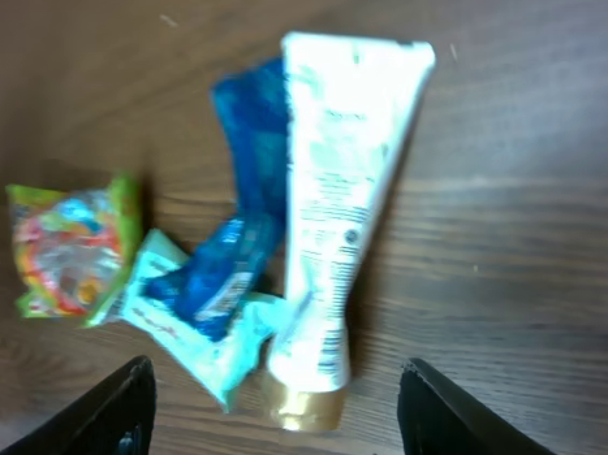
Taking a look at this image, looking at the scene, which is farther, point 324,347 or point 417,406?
point 324,347

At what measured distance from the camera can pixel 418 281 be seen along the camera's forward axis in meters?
0.24

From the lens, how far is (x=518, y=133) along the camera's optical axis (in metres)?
0.21

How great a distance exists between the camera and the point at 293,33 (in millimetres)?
257

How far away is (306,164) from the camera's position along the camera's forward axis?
219mm

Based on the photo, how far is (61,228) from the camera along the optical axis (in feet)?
1.07

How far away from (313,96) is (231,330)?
155 mm

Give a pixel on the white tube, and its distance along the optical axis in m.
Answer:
[331, 189], 0.214 m

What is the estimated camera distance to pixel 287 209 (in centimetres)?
24.0

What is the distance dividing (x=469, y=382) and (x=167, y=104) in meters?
0.28

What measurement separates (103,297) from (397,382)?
0.23 m

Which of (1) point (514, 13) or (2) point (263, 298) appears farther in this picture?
(2) point (263, 298)

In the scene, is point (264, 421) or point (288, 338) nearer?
point (288, 338)

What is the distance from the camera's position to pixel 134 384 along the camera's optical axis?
0.08 m

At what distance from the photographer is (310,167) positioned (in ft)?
0.72

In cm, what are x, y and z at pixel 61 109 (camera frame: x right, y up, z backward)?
(-22.5, 10.9, -37.4)

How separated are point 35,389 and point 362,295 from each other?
1.384 feet

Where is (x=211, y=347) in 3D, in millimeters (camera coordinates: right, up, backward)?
(-62, -81, -280)
